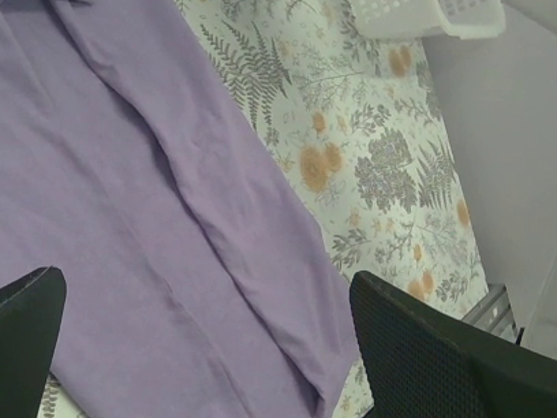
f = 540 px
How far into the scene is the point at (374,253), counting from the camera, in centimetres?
That's 58.7 centimetres.
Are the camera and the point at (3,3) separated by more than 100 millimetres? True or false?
true
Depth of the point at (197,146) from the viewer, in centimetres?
39.9 centimetres.
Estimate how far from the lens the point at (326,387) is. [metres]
0.468 metres, roughly.
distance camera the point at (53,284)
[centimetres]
Looks like 13.6 centimetres.
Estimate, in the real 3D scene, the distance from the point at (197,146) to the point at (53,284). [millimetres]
Estimated: 272 millimetres.
